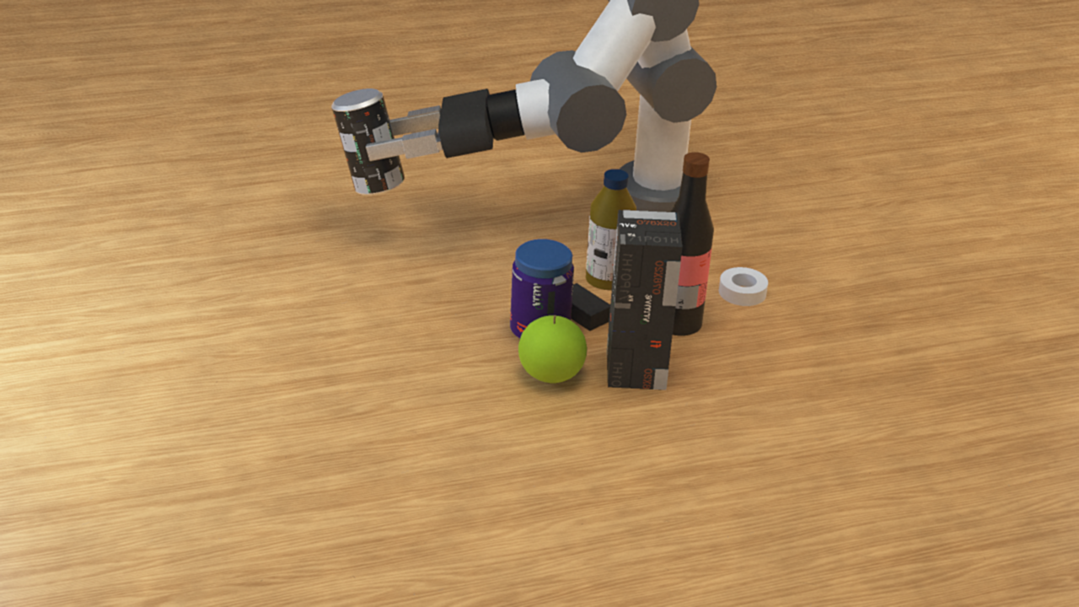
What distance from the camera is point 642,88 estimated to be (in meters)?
2.07

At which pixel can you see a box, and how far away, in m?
(588, 308), 1.922 m

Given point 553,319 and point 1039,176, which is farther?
point 1039,176

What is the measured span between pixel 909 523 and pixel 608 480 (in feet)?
1.05

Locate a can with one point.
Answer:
(361, 131)

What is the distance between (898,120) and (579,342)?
0.87 m

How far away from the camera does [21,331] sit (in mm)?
1872

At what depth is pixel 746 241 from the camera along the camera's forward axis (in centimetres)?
211.5

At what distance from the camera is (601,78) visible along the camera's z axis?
1924mm

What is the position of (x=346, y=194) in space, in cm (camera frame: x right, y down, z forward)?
(-26.7, -15.1, 217.1)

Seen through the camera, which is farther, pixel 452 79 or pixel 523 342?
pixel 452 79

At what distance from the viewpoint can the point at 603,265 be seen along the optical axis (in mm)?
1983

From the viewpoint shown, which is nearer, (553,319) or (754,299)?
(553,319)

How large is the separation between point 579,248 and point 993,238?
57.3 cm

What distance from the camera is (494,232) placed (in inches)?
82.92

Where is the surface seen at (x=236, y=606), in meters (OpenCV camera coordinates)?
(-0.292, 0.292, 1.516)

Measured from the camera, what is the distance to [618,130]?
1.95 metres

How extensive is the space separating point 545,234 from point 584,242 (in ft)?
0.18

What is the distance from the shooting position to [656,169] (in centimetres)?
213.2
